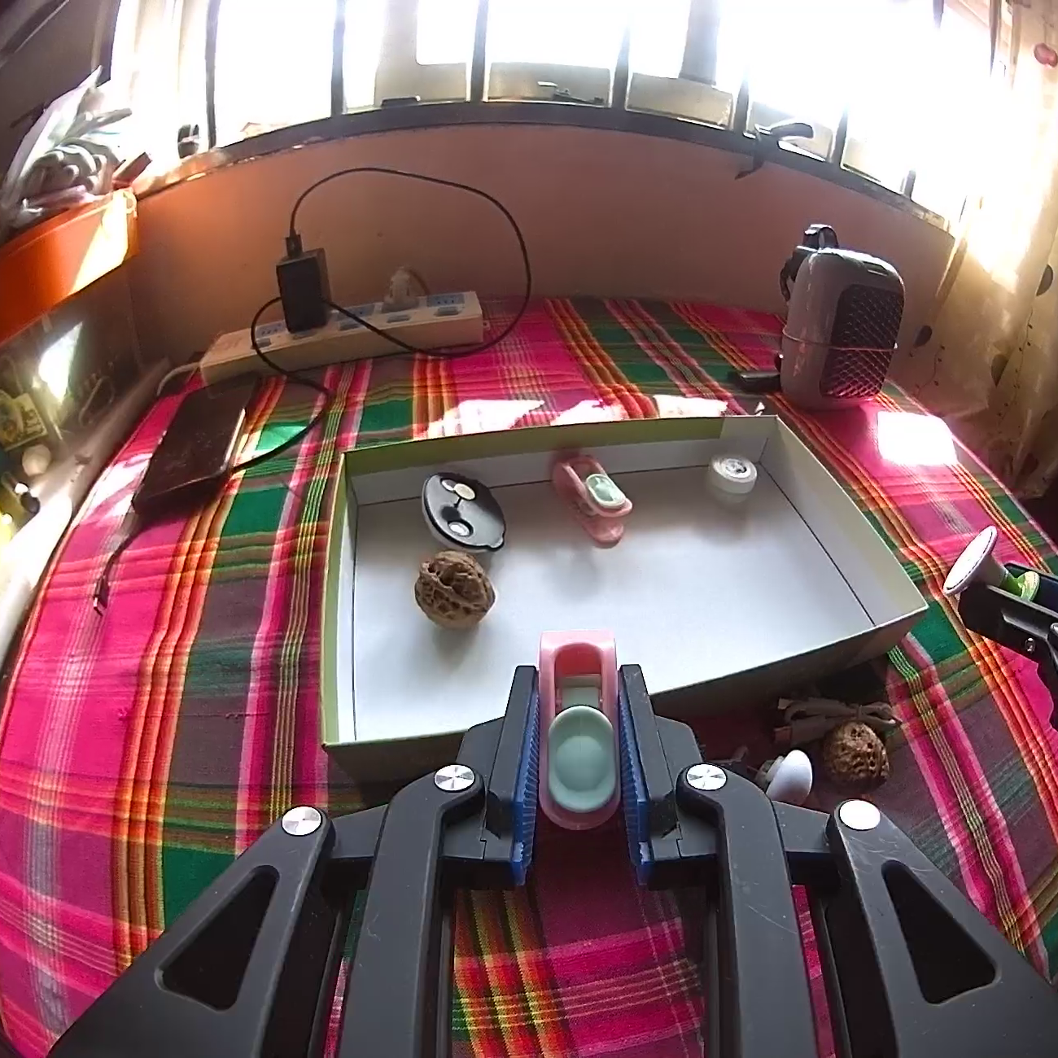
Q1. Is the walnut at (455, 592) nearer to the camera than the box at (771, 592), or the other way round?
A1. walnut

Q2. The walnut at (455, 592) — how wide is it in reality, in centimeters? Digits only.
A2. 2.8

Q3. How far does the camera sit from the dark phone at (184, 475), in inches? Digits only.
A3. 9.3

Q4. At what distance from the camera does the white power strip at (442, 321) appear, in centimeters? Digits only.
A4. 36.9

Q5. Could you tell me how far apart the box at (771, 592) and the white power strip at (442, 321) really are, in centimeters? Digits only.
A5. 32.3

